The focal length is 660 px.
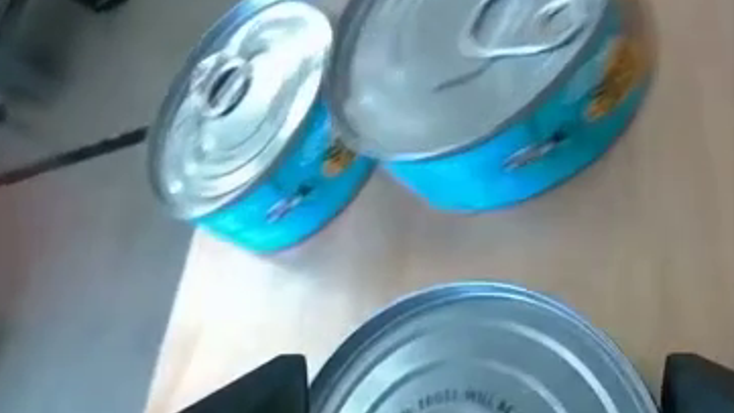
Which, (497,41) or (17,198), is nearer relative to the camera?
(497,41)

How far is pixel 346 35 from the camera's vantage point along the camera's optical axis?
0.644 ft

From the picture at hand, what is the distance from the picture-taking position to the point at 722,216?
13.7 centimetres

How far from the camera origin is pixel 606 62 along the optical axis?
0.15 metres

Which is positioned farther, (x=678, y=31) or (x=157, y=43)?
(x=157, y=43)

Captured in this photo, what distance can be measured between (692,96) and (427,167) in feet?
0.22

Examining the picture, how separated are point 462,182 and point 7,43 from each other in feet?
11.89

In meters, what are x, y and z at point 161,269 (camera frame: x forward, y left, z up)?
(1.953, 0.584, -0.186)

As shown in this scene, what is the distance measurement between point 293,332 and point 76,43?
3.40m

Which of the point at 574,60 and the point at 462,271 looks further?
the point at 462,271

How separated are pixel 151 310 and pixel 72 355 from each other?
38.3cm

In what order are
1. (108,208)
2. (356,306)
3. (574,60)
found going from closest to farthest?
(574,60), (356,306), (108,208)

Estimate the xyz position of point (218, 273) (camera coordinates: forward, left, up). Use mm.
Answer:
(242, 52, -25)

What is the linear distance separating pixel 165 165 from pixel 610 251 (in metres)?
0.15

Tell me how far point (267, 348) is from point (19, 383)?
7.681 ft

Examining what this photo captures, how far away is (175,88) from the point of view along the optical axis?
0.828 ft

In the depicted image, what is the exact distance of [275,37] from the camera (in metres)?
0.22

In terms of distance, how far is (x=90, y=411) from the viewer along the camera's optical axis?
6.158 feet

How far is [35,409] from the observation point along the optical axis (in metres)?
2.07

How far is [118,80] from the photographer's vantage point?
2.77 m

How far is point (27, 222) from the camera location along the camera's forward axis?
2708 mm

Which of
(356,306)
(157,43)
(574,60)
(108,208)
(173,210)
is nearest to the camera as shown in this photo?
(574,60)

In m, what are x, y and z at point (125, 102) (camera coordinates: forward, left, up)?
(2.648, 0.906, 0.383)
